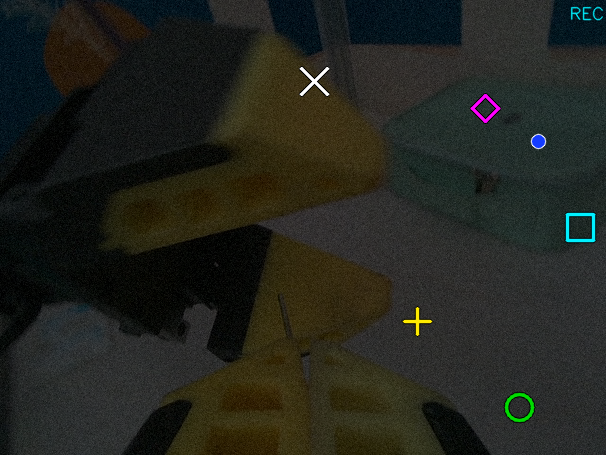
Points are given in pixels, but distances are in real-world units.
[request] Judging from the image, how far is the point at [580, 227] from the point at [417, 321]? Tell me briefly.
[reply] I get 18.9 centimeters.
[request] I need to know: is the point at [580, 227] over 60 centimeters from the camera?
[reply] no
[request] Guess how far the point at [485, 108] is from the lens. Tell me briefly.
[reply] That's 47.1 centimeters.
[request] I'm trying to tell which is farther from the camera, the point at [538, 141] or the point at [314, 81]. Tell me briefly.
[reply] The point at [538, 141], it's more distant.
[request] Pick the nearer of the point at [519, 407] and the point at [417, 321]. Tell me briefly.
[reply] Closer: the point at [519, 407]
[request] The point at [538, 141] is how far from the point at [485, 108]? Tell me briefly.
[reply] About 10.9 centimeters.
